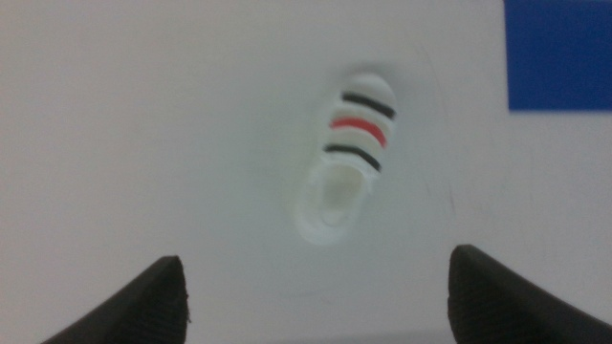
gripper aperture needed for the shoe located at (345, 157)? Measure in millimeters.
48 millimeters.
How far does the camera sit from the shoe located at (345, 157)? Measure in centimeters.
30.6 centimeters.
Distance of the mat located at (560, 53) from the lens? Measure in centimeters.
34.0 centimeters.
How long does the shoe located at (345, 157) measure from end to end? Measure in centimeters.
13.3 centimeters.
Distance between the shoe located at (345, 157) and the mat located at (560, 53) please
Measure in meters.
0.193 meters.
